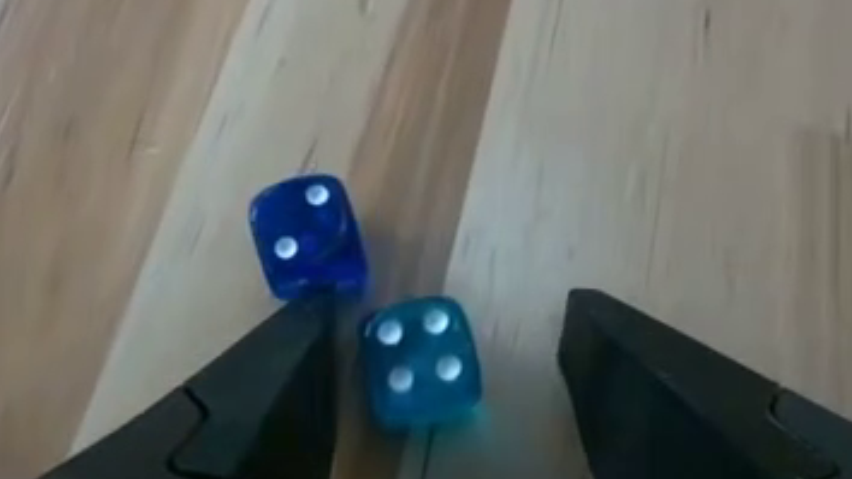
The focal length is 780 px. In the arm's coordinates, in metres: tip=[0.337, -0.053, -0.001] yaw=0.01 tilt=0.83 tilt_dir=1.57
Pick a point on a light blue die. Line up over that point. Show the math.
Light blue die: at (424, 364)
Where the gripper would land: (452, 334)
Gap right in the picture ≈ -0.005 m
Gap up in the picture ≈ -0.009 m
Picture right, in the arm's axes = (cos(yaw), sin(yaw)) = (cos(0.01), sin(0.01)) = (1.000, 0.010)
Picture up, in the arm's axes = (-sin(yaw), cos(yaw)) = (-0.010, 1.000)
Move = gap right * picture right + gap up * picture up = -0.005 * (1.000, 0.010) + (-0.009) * (-0.010, 1.000) = (-0.005, -0.009) m
New position = tip + move = (0.337, -0.053) + (-0.005, -0.009) = (0.332, -0.062) m
Distance to move = sqrt((-0.005)^2 + (-0.009)^2) = 0.010 m
Lined up already (within 0.02 m)? 0.010 < 0.02, so yes
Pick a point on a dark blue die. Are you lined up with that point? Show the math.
Dark blue die: at (306, 237)
Where the gripper would land: (452, 334)
Gap right in the picture ≈ -0.019 m
Gap up in the picture ≈ 0.006 m
Picture right, in the arm's axes = (cos(yaw), sin(yaw)) = (cos(0.01), sin(0.01)) = (1.000, 0.010)
Picture up, in the arm's axes = (-sin(yaw), cos(yaw)) = (-0.010, 1.000)
Move = gap right * picture right + gap up * picture up = -0.019 * (1.000, 0.010) + 0.006 * (-0.010, 1.000) = (-0.019, 0.006) m
New position = tip + move = (0.337, -0.053) + (-0.019, 0.006) = (0.318, -0.047) m
Distance to move = sqrt((-0.019)^2 + 0.006^2) = 0.01992 m
Lined up (within 0.02 m)? 0.01992 < 0.02, so yes
